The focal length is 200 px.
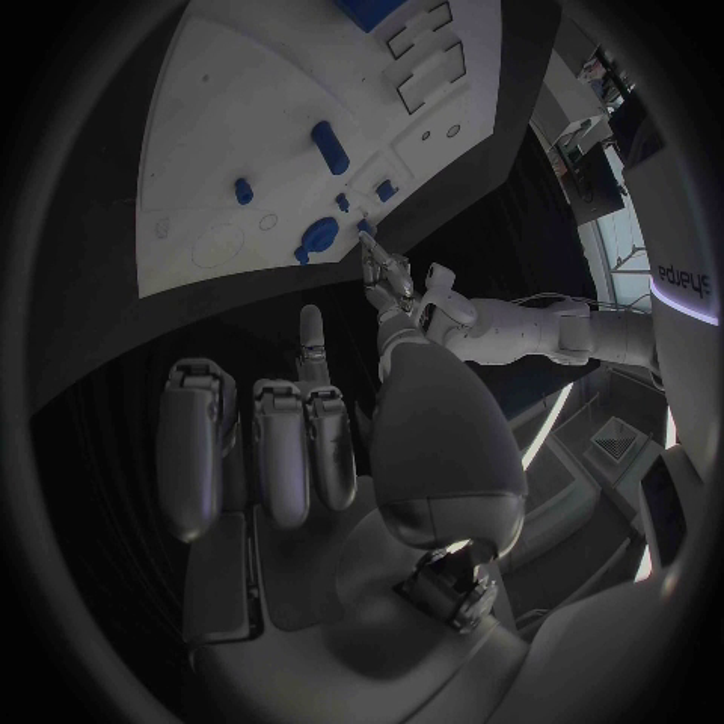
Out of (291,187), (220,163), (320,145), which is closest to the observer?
(220,163)

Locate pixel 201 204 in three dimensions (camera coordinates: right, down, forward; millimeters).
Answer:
(-122, -98, 111)

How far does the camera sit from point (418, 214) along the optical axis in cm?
45.0

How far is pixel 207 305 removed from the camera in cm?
26.4

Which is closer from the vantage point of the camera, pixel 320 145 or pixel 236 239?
pixel 320 145

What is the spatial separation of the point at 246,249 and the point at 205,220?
0.262 ft

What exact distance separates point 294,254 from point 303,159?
0.166 m

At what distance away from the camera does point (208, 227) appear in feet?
0.480

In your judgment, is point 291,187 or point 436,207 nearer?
point 291,187

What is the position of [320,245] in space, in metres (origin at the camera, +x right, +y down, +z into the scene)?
(-0.057, -0.142, 0.288)

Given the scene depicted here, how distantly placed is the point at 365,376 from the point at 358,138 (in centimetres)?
75.5

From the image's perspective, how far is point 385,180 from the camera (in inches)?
9.40

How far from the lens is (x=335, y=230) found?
0.931 feet

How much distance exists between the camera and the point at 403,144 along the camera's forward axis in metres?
0.184

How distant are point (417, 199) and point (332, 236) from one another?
214 millimetres

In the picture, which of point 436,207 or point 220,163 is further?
point 436,207

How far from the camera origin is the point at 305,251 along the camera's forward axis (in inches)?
11.46

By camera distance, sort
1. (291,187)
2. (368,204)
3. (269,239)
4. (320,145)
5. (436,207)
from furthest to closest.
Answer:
(436,207) > (368,204) > (269,239) > (291,187) > (320,145)

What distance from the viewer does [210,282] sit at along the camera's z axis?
226 mm

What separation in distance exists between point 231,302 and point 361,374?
0.612m

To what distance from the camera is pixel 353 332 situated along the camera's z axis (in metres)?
0.870

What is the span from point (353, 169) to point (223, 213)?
15.1 centimetres

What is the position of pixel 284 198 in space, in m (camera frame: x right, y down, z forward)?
(-0.076, -0.135, 0.175)
